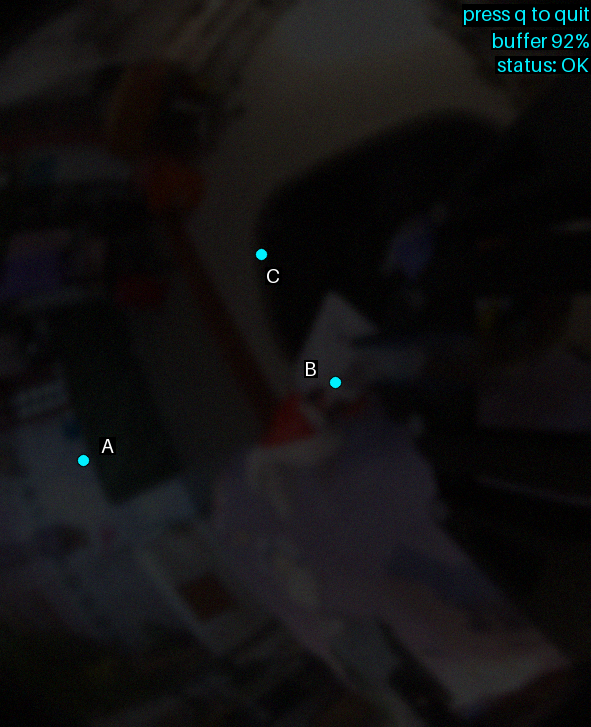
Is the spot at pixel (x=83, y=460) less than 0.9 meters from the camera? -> No.
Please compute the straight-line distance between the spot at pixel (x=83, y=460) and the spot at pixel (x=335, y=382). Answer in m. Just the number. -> 2.843
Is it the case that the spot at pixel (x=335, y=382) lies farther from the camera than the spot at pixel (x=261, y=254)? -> No.
